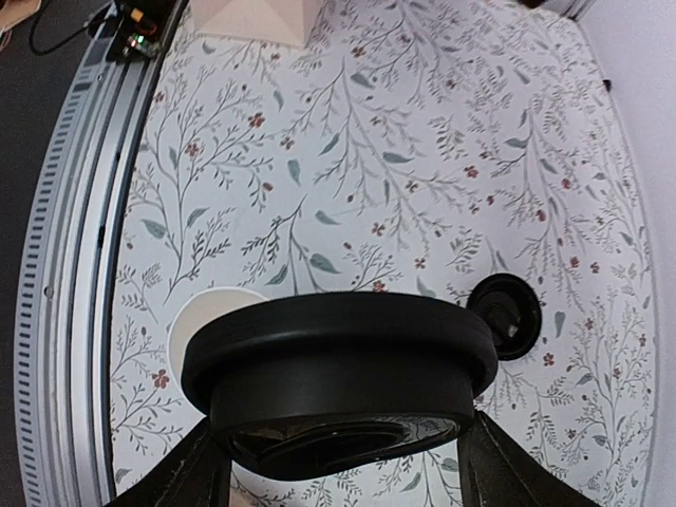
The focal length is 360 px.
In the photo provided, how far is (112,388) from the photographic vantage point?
0.29 meters

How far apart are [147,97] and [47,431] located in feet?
1.32

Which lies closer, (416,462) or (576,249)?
(416,462)

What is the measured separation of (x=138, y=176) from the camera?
1.120 ft

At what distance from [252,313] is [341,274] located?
0.911 feet

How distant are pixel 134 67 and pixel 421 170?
15.13 inches

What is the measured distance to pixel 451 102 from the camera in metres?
0.41

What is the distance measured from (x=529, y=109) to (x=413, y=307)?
0.48 m

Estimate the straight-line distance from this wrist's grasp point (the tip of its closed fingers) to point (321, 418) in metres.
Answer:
0.04

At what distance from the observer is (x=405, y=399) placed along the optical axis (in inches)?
2.55

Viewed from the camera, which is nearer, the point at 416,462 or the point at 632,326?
the point at 416,462

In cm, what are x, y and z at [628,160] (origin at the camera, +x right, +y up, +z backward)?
(47.3, 14.9, -44.4)

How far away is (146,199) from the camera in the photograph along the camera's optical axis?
337mm

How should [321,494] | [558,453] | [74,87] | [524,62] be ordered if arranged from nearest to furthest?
[321,494] < [558,453] < [74,87] < [524,62]

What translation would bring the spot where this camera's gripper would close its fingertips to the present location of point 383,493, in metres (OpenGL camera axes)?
(0.043, -0.189, -0.208)

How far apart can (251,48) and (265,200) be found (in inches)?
8.33

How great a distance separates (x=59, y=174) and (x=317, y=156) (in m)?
0.31

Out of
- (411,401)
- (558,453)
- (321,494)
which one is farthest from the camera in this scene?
(558,453)

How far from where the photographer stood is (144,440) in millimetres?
284

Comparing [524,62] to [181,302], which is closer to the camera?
[181,302]

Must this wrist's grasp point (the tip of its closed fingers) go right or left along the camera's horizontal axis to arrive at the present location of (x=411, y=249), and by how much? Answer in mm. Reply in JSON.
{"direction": "right", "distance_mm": 71}

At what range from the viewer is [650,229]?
0.42 m

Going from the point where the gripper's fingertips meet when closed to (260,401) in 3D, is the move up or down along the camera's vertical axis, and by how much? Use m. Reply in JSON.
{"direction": "up", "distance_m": 0.023}

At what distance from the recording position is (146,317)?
0.31m

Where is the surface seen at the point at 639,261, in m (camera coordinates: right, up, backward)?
(0.441, -0.015, -0.402)

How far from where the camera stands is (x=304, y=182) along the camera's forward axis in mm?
362

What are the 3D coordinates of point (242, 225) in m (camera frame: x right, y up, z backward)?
(-0.095, 0.025, -0.345)
